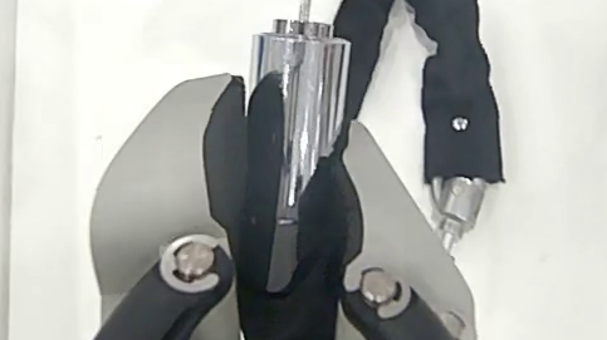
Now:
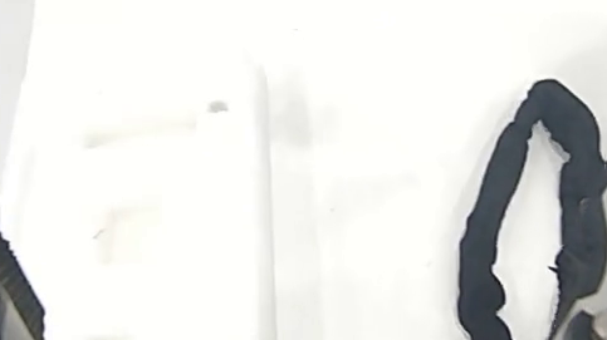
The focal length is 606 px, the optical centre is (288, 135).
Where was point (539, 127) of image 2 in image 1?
[399, 4]
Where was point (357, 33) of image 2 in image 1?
out of view
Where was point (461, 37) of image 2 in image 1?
out of view
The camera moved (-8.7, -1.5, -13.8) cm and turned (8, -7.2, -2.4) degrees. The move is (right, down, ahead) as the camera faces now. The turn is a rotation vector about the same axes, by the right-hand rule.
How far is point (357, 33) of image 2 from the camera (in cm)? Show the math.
In image 1: out of view, so can't triangulate
Depth by eye ~ 51.0 cm
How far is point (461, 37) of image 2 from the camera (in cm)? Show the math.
In image 1: out of view, so can't triangulate
Depth by eye ~ 48.7 cm
